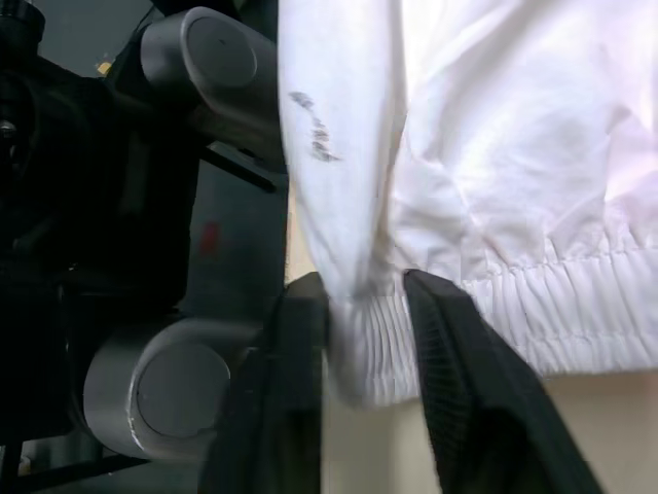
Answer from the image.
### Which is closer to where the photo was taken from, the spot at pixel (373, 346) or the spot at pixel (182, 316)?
The spot at pixel (373, 346)

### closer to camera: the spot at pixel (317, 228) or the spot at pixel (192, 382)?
The spot at pixel (317, 228)

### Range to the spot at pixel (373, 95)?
0.097 m

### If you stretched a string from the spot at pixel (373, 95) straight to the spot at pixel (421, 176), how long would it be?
0.023 m

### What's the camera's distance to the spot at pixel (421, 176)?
0.097 m

